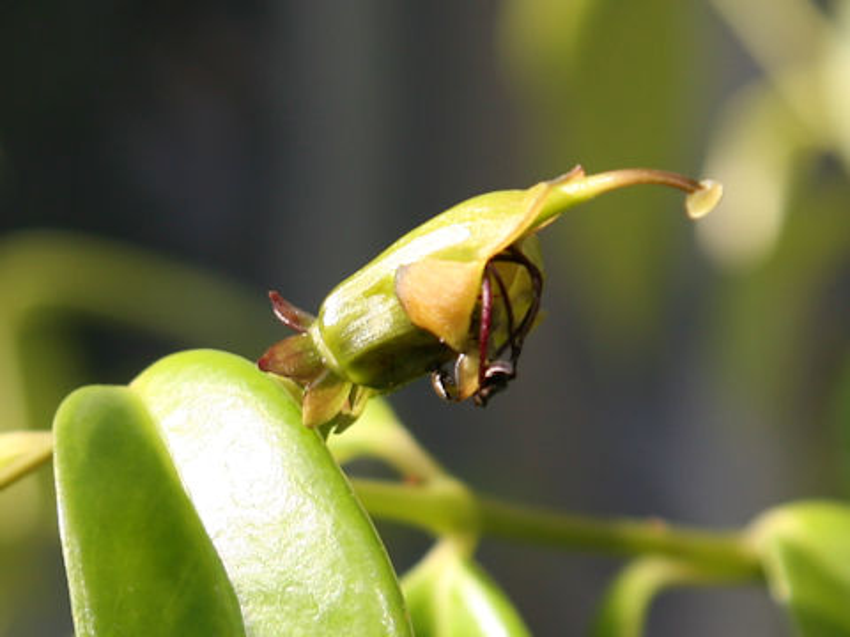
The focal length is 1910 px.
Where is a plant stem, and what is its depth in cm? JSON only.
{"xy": [555, 526], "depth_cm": 12.5}
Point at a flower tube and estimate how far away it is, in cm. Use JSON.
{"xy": [443, 301], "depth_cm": 9.9}
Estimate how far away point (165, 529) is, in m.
0.10
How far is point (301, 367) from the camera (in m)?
0.11
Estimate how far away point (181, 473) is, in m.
0.10
